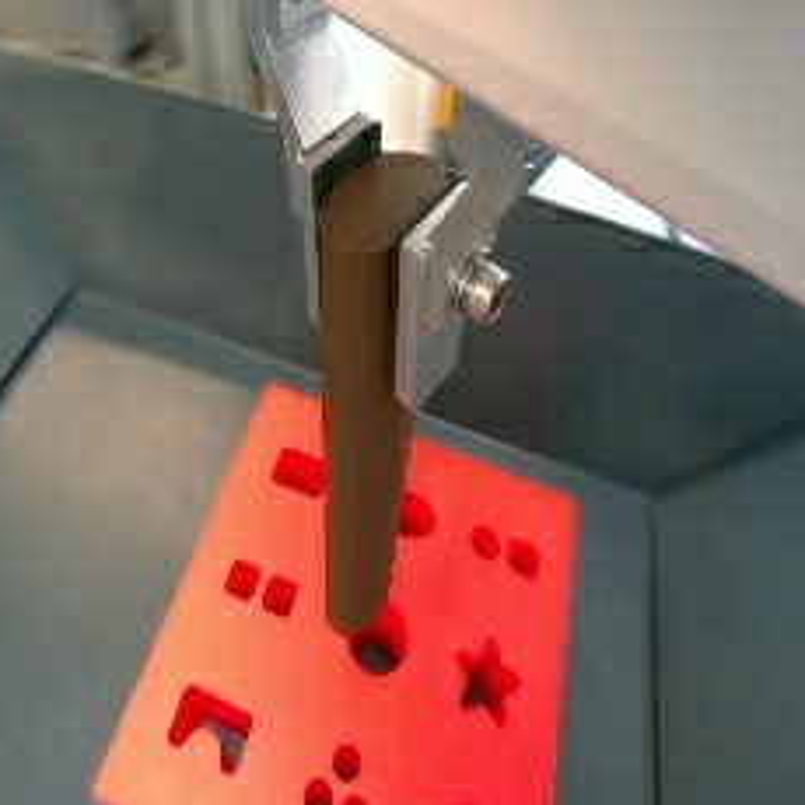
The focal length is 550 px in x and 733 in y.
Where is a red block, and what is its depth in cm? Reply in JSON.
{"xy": [288, 754], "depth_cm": 29.2}
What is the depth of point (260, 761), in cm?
29.0
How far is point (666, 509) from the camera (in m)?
0.424
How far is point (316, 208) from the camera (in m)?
0.125
